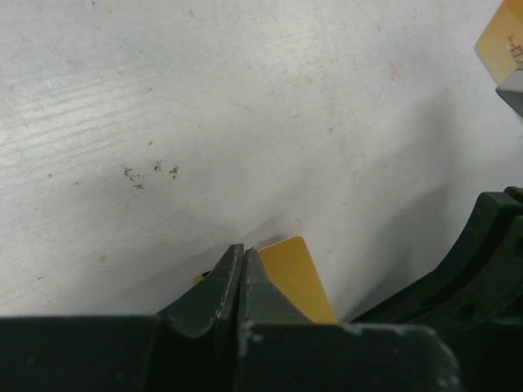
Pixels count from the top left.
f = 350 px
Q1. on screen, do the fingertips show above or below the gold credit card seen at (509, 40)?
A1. The fingertips appear below the gold credit card seen at (509, 40) in the picture.

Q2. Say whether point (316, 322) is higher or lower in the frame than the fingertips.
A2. Point (316, 322) is lower in the frame.

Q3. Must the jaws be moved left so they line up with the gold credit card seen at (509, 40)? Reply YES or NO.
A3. NO.

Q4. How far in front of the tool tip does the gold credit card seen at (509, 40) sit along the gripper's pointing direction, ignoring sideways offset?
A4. About 14.7 centimetres, forward only.

